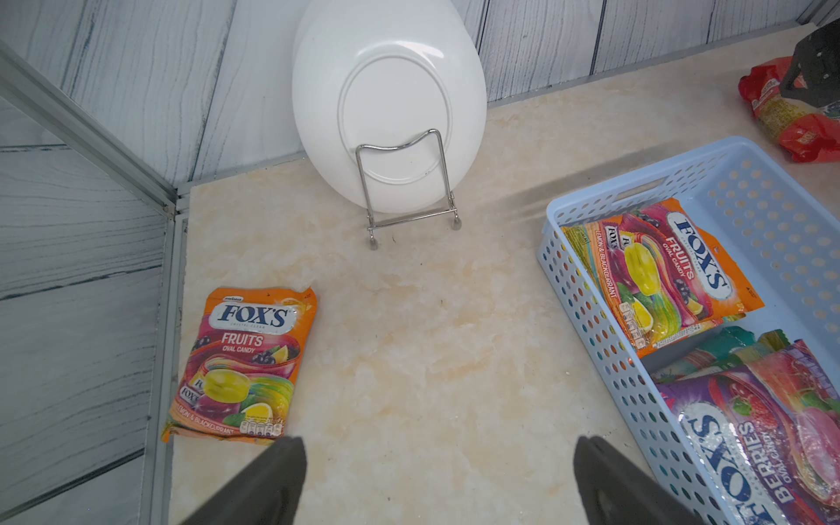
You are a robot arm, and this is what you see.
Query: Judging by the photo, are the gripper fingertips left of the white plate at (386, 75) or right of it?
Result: Right
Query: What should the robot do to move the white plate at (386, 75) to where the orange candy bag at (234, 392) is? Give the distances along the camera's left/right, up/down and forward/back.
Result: 0.160 m to the left; 0.281 m down; 0.033 m forward
